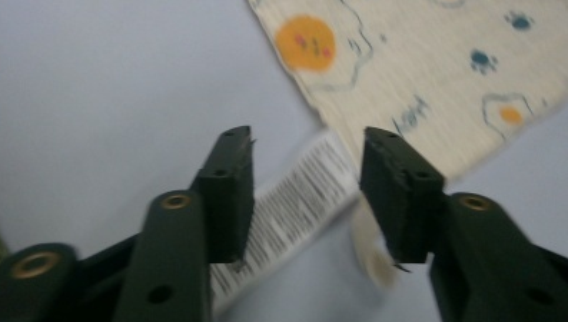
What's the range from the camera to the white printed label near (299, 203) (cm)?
About 13.1 centimeters.
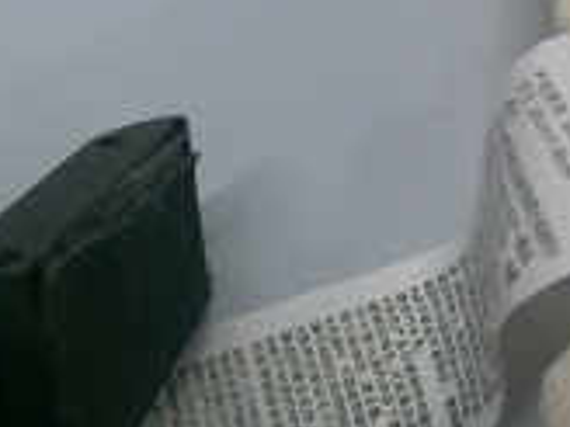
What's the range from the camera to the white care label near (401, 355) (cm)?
About 9.7 centimeters.
